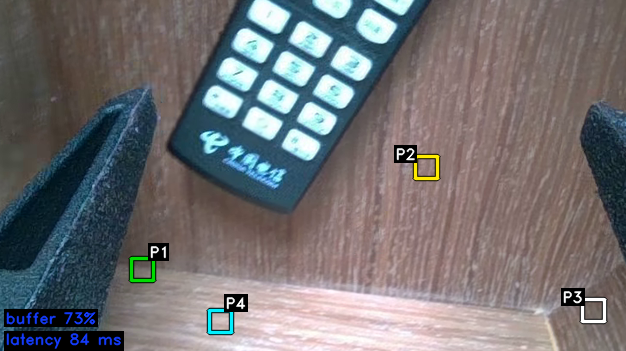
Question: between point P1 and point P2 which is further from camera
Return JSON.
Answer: {"value": "point P1"}

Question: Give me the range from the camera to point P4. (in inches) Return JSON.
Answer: {"value_in": 8.9}

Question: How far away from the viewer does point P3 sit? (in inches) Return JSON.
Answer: {"value_in": 8.8}

